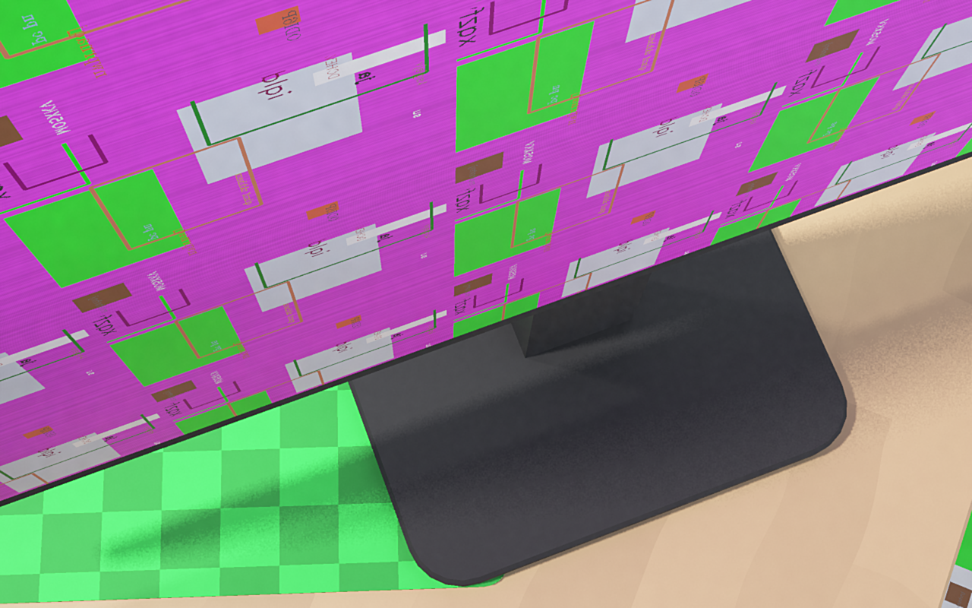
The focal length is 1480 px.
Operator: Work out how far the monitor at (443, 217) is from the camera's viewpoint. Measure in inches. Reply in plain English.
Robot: The monitor at (443, 217) sits 17.5 in from the camera.
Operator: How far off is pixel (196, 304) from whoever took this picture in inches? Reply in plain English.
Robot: The depth of pixel (196, 304) is 17.1 in.
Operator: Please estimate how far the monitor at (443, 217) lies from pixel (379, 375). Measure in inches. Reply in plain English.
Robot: The distance of the monitor at (443, 217) from pixel (379, 375) is about 10.4 in.
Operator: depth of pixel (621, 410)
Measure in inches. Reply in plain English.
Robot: By my estimate, pixel (621, 410) is 27.5 in from the camera.
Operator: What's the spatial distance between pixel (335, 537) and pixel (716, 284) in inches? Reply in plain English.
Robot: The segment joining pixel (335, 537) and pixel (716, 284) has a length of 8.6 in.
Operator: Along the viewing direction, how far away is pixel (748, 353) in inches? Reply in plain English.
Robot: The estimated depth of pixel (748, 353) from the camera is 27.8 in.
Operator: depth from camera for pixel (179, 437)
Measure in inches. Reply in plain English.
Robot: Measured from the camera, pixel (179, 437) is 22.4 in away.
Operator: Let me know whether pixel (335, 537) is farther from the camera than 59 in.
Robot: no
